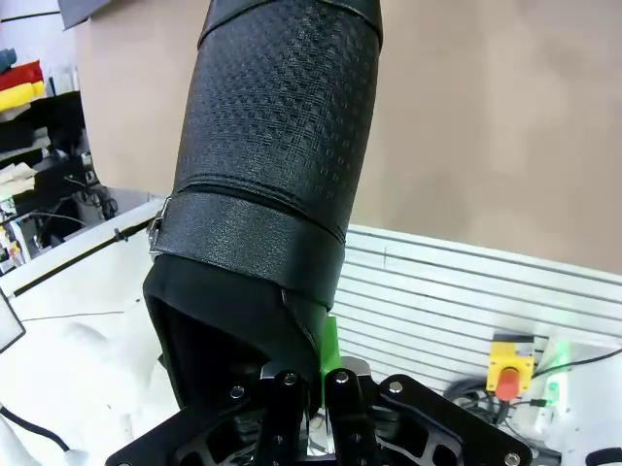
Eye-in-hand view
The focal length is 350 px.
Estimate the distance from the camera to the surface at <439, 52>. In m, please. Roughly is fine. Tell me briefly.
Around 0.28 m.
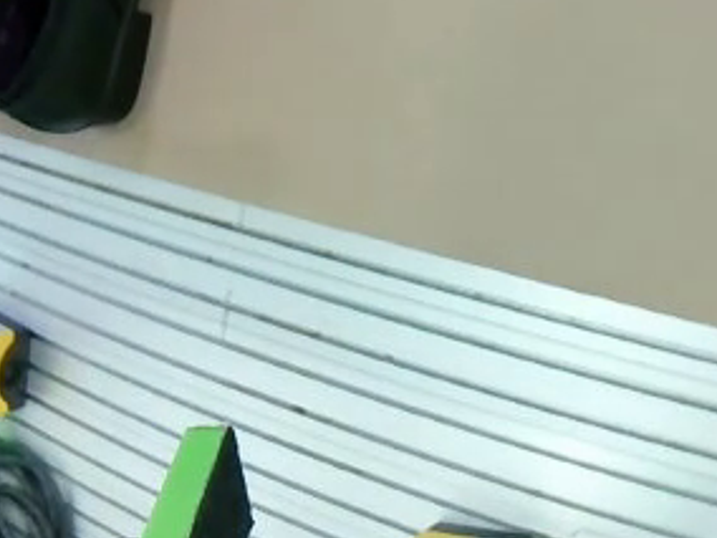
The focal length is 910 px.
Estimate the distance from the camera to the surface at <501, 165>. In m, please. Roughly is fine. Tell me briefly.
Around 0.44 m.
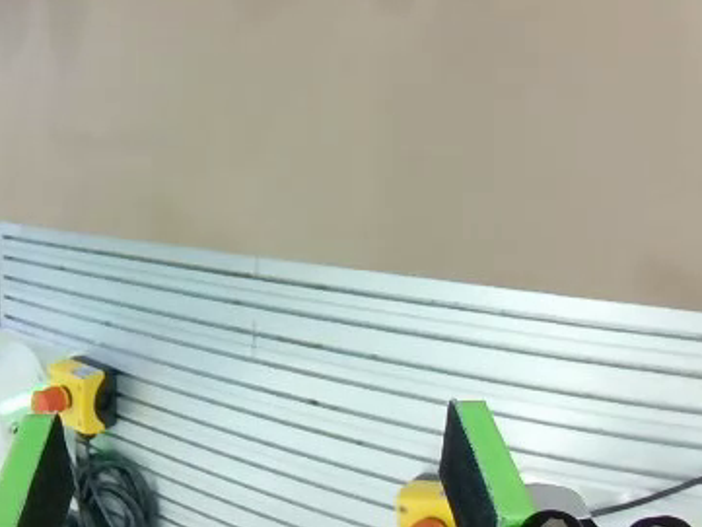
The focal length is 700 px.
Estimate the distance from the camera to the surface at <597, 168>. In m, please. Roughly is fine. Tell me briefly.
Around 0.42 m.
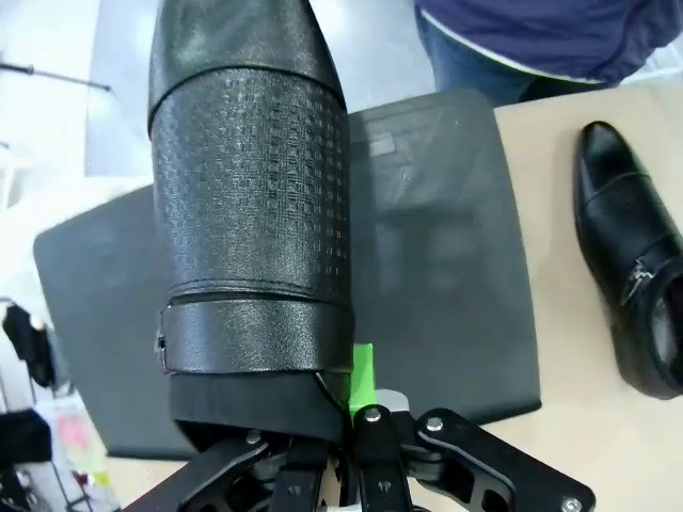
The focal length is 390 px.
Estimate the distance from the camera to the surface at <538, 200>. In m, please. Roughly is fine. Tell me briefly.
Around 0.34 m.
